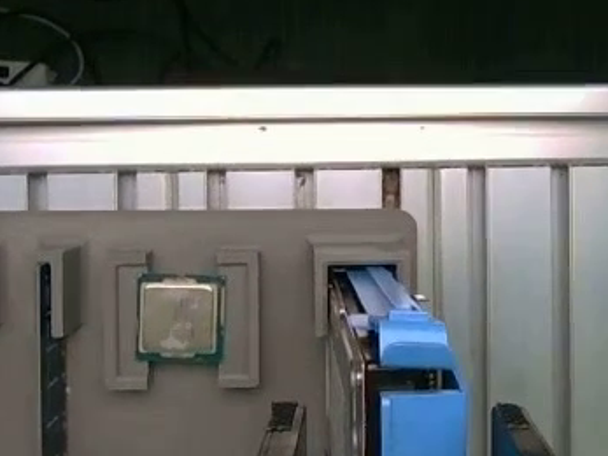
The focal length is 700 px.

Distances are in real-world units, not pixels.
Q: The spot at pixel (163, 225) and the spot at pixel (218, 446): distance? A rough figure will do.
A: about 10 cm
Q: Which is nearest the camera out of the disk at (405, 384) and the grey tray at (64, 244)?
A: the disk
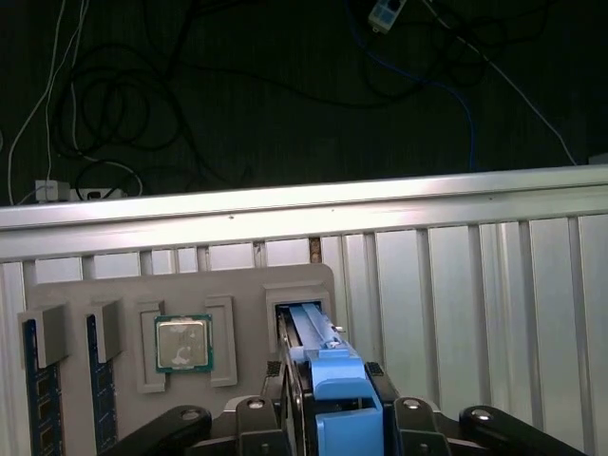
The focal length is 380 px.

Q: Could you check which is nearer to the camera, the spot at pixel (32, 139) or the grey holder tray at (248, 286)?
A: the grey holder tray at (248, 286)
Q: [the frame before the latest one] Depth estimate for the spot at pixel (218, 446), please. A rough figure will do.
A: about 31 cm
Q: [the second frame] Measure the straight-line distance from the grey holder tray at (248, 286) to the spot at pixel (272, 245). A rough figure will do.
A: about 3 cm
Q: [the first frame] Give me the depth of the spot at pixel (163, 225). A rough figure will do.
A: about 31 cm
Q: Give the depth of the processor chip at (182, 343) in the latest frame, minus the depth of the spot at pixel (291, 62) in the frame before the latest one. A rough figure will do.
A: -90 cm
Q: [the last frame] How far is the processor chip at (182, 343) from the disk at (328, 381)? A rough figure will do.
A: about 15 cm
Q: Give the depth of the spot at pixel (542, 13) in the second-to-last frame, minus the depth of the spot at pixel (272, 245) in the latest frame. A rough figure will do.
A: 86 cm
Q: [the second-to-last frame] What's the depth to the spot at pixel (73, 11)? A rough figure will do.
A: about 114 cm
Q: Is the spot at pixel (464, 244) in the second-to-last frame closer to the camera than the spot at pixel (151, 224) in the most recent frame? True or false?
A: false
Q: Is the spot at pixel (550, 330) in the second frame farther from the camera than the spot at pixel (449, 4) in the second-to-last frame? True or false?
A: false
